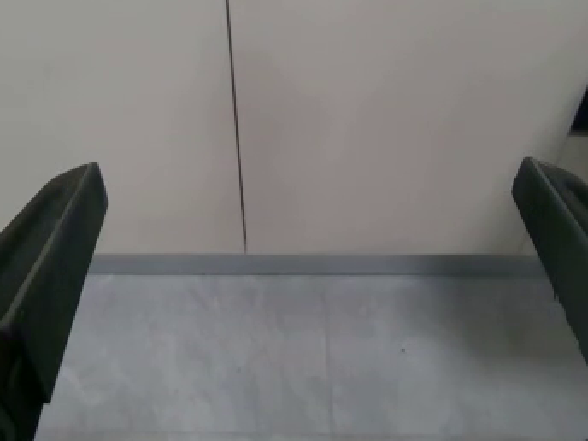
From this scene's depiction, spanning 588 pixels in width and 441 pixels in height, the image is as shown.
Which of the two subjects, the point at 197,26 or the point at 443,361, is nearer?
the point at 197,26

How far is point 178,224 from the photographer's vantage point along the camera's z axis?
80.0 centimetres

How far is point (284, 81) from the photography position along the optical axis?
0.64 metres

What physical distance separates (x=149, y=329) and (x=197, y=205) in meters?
0.24

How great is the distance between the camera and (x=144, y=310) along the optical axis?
90.2 cm

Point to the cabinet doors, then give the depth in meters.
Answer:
(238, 41), 0.601 meters

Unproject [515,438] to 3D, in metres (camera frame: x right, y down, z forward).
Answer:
(0.305, 0.301, 0.790)

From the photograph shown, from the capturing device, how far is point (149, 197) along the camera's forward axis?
2.498 feet

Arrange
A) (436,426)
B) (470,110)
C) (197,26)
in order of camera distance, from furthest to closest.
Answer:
(436,426), (470,110), (197,26)

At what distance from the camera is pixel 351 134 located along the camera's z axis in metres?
0.70

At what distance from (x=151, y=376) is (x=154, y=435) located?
90 millimetres

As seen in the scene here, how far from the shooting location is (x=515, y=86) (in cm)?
65.4

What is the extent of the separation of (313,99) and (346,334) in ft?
1.31

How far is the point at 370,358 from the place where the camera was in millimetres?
865

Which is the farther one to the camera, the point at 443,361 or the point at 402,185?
the point at 443,361

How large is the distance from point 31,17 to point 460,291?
744 millimetres

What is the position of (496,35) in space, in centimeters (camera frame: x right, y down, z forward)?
(21.9, -20.1, 60.7)

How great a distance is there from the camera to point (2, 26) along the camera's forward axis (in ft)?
1.89
